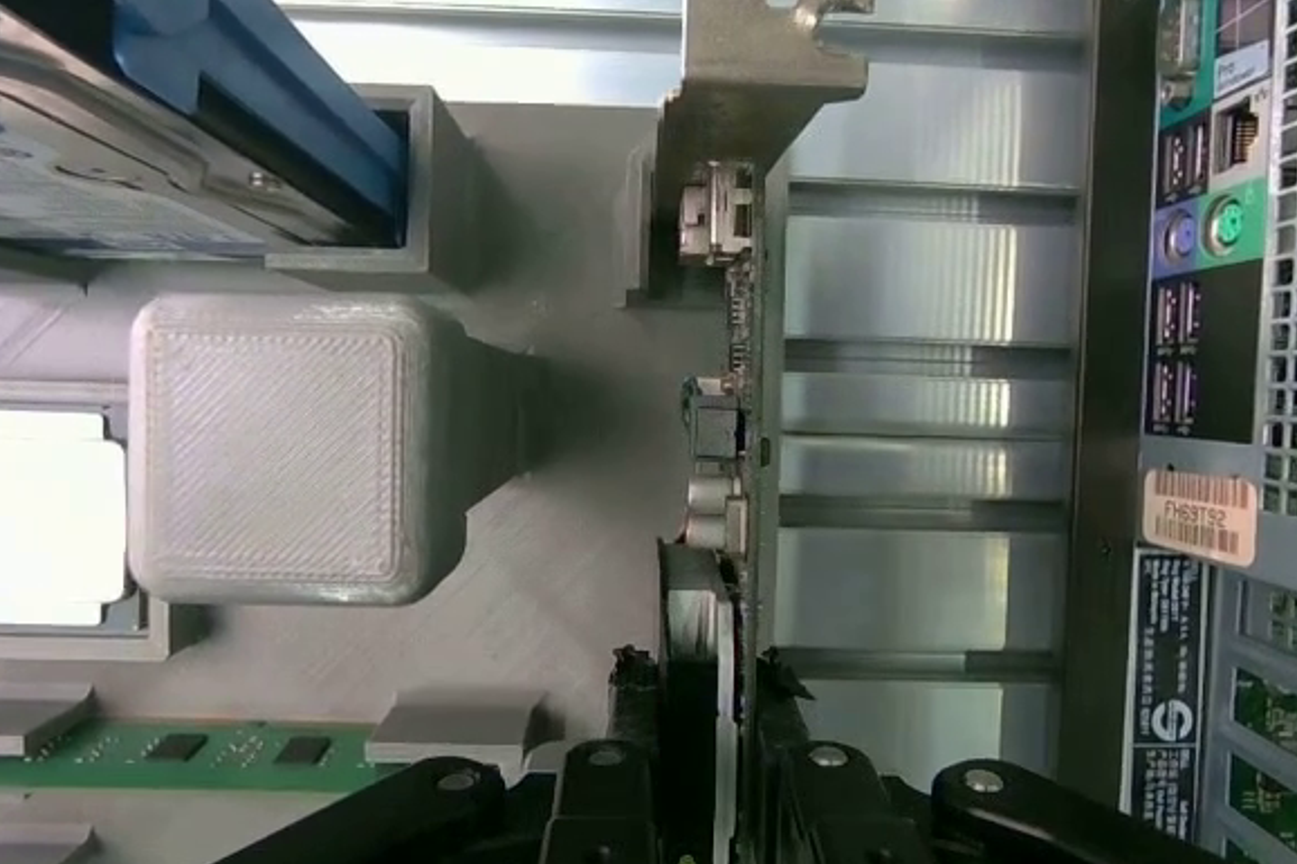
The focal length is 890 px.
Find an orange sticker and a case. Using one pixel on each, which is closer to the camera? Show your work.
Orange sticker: at (1201, 515), depth ~ 18.7 cm
Case: at (1114, 205), depth ~ 20.8 cm
Depths: 18.7 < 20.8
Closer: orange sticker
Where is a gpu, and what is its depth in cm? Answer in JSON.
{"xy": [716, 611], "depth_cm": 13.2}
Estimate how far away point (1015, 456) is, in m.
0.227
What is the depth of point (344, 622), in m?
0.219
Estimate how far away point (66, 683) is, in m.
0.215
